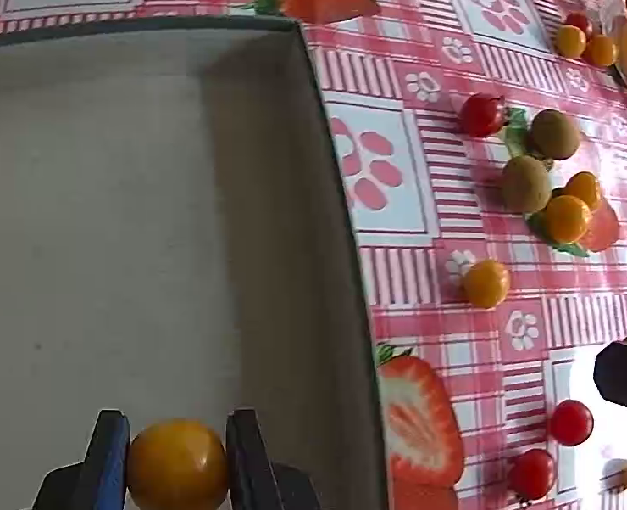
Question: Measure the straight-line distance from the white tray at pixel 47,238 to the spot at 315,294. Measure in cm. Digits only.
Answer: 10.4

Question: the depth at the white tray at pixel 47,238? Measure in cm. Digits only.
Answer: 17.7

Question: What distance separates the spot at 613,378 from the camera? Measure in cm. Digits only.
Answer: 15.2

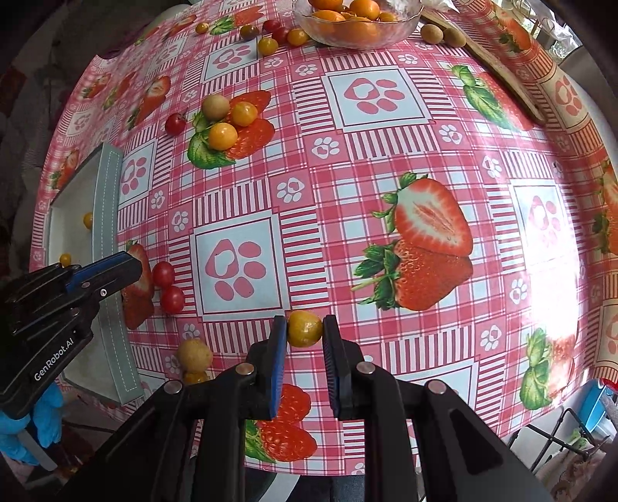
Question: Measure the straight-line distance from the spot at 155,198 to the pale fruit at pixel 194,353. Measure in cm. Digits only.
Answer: 14.7

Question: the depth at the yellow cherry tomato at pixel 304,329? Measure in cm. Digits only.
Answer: 11.3

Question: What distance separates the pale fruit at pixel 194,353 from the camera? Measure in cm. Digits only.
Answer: 14.6

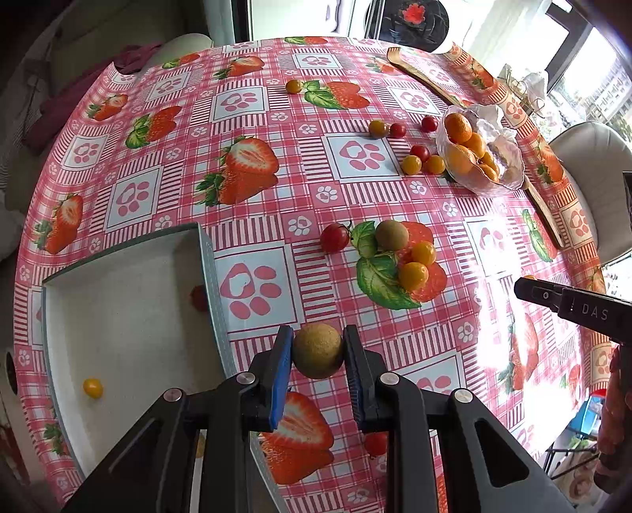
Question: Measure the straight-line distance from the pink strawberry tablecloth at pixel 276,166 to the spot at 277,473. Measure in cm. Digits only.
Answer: 27.4

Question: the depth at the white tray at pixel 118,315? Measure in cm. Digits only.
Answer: 16.0

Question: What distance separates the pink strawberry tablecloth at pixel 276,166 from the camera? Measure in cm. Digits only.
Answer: 22.0

